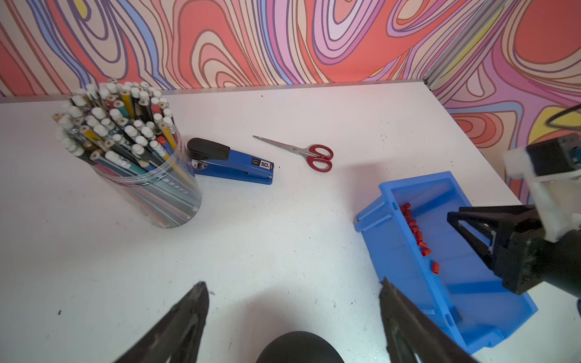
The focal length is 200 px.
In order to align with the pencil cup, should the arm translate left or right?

left

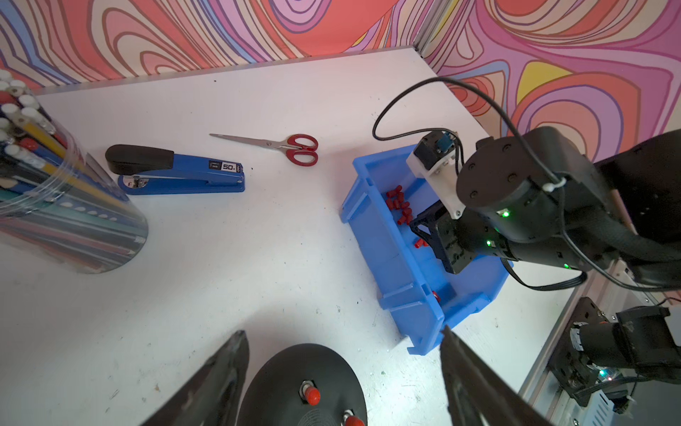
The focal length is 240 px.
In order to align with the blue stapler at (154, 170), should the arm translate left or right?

left

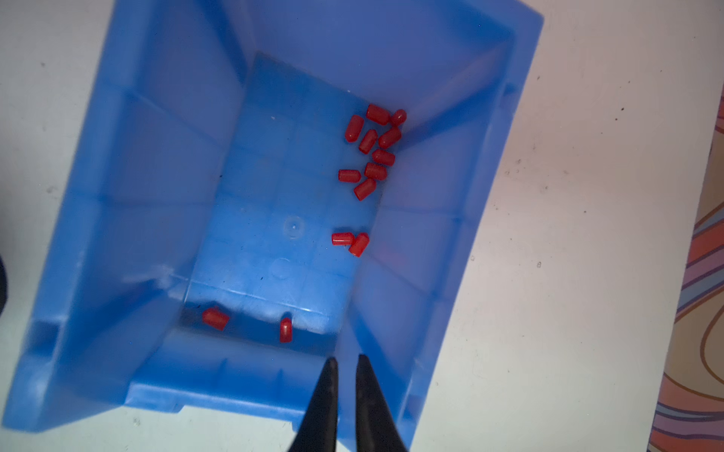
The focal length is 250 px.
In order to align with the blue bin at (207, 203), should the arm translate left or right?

left

